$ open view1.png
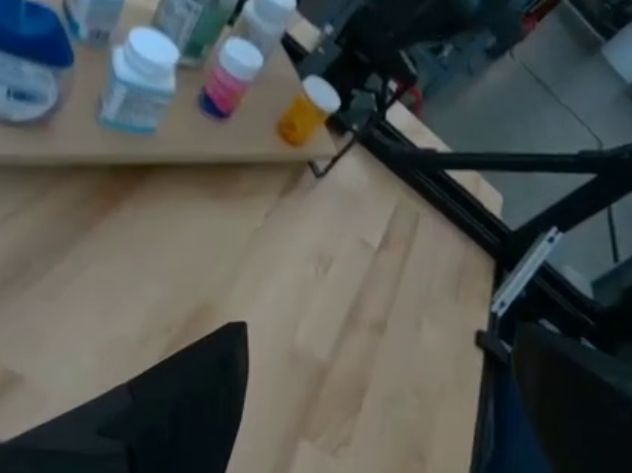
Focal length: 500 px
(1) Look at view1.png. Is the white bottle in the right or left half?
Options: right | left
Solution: left
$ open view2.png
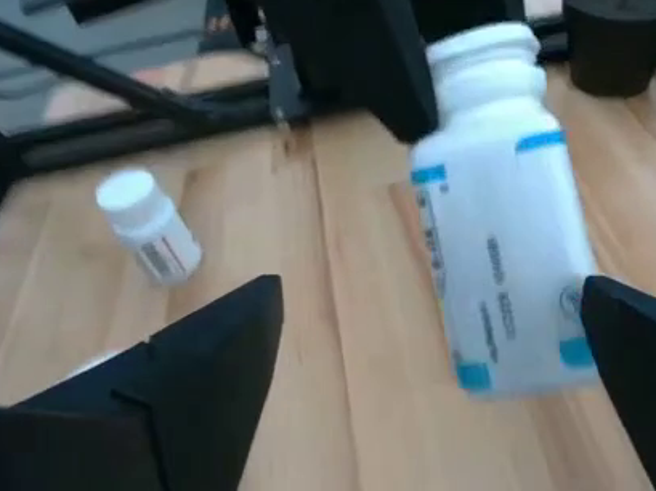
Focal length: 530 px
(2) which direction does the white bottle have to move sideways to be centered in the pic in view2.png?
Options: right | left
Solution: left
